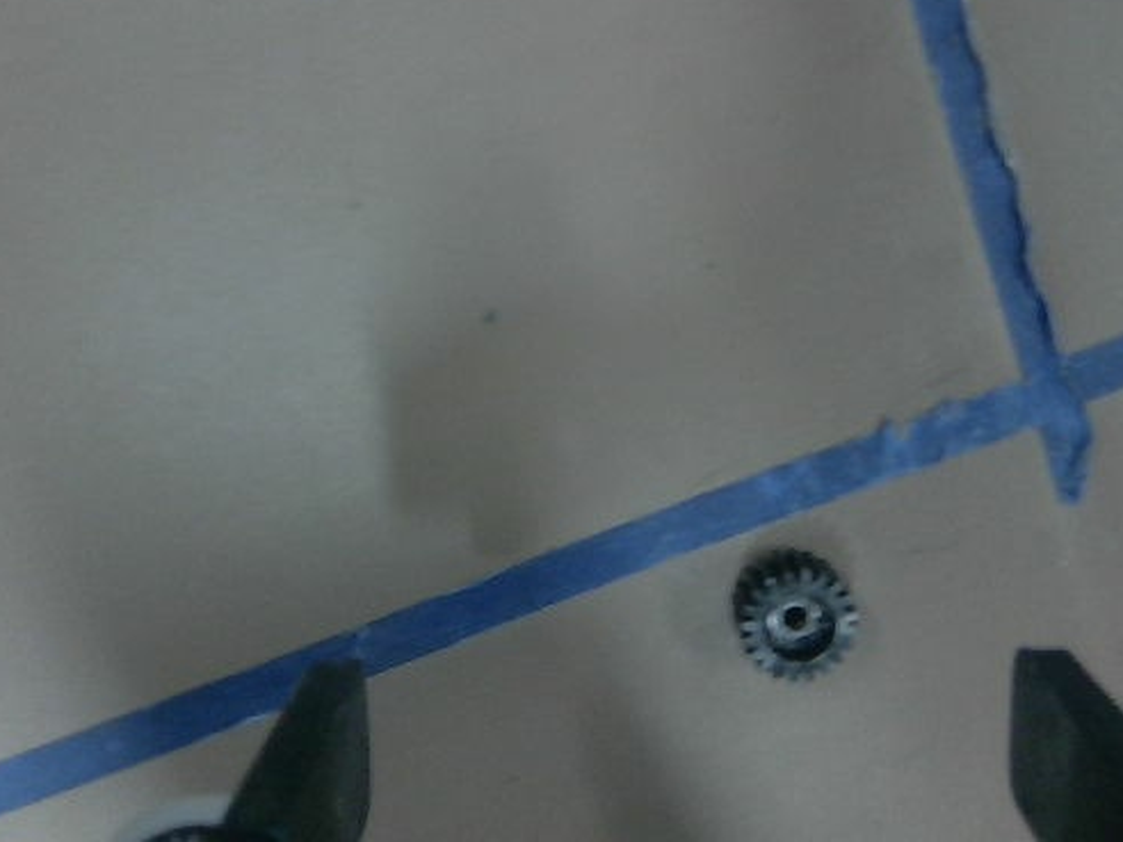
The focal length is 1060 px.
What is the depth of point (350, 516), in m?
0.196
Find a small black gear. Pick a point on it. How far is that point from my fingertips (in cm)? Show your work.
Where the fingertips would meet: pixel (681, 678), depth ≈ 16.0 cm
Small black gear: pixel (793, 603), depth ≈ 20.0 cm
Ahead = object depth − fingertip depth = 20.0 − 16.0 = 4.0 cm
Right of the fingertips ≈ 2.4 cm
Down from the fingertips ≈ 0.0 cm
Distance = √(ahead² + right² + down²) = √(4.0² + 2.4² + 0.0²) = 4.7 cm
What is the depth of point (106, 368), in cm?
19.1
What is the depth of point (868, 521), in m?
0.200
